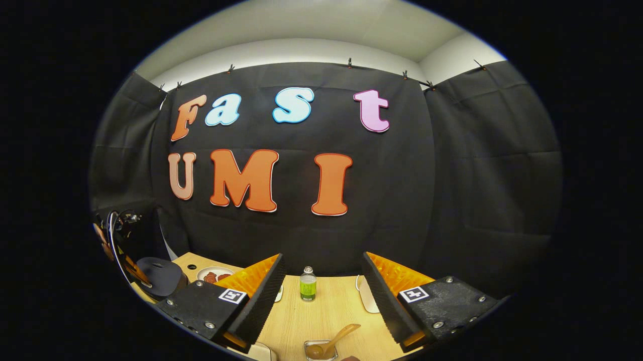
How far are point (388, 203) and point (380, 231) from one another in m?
0.17

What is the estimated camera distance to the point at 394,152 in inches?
30.03

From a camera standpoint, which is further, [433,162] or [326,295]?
[433,162]

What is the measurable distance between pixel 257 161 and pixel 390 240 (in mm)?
797

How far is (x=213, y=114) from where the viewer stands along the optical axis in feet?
2.15

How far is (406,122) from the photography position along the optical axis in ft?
2.59

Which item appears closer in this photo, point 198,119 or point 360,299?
point 360,299

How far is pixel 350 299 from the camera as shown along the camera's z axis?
0.49 meters

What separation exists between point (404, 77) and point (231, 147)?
4.151 ft

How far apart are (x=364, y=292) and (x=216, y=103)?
1.27 meters

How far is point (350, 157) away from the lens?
740 mm

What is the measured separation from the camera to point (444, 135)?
2.513 ft

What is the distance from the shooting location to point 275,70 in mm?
711

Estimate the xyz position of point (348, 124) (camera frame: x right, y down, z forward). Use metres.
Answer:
(0.133, -0.333, 0.747)

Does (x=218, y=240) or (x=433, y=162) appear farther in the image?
(x=433, y=162)

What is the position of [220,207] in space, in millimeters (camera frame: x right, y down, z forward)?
(-507, 137, 681)

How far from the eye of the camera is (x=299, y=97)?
0.73m

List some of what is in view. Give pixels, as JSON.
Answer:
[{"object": "spoon", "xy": [335, 339]}, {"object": "cooker", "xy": [161, 276]}]
